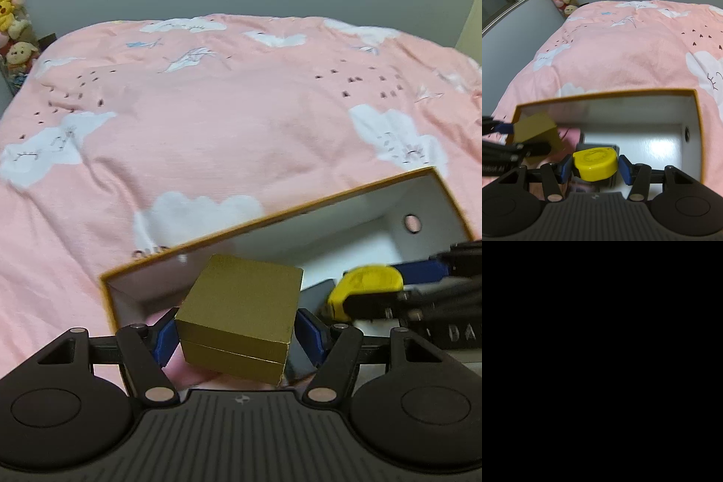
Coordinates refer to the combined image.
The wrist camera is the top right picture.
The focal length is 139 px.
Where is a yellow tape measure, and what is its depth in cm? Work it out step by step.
Location: (596, 163)
Opposite edges: (576, 168), (617, 160)
Apparent size = √((617 − 576)² + (168 − 160)²) = 42 px
True size ≈ 3.9 cm
Depth = focal length × true size ÷ apparent size = 139 × 3.9 ÷ 42 = 12.9 cm
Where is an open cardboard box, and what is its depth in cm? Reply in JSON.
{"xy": [698, 133], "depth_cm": 12.3}
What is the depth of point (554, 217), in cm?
4.1
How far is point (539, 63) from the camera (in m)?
0.45
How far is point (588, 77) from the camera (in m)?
0.28
